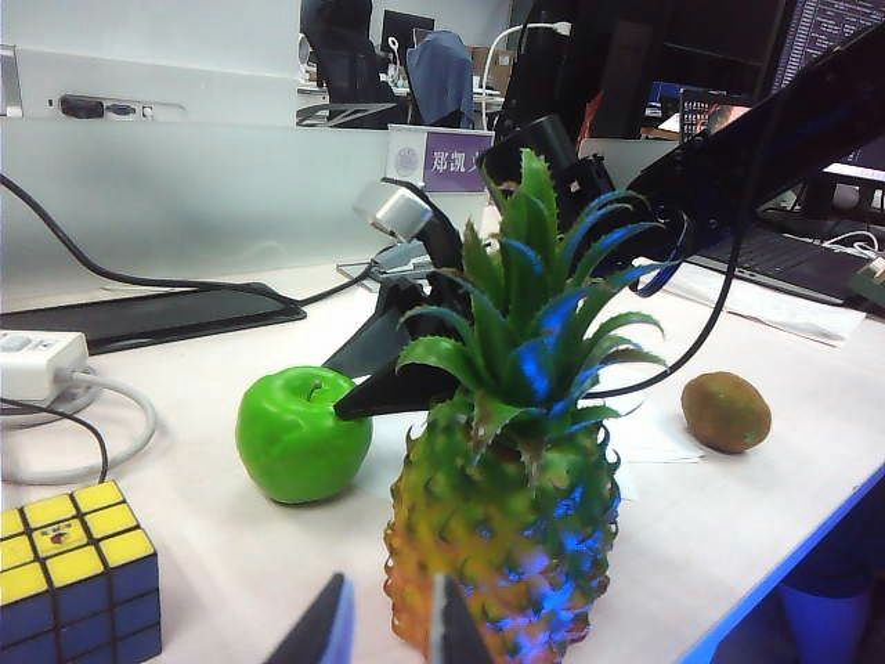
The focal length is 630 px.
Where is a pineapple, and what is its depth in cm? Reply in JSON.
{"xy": [505, 490], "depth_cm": 23.8}
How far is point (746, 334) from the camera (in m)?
0.75
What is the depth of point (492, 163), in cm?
39.4
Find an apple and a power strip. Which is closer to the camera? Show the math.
Apple: at (302, 453), depth ~ 34.8 cm
Power strip: at (35, 358), depth ~ 41.1 cm
Compare the depths: 34.8 < 41.1
Closer to the camera: apple
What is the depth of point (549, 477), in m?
0.24
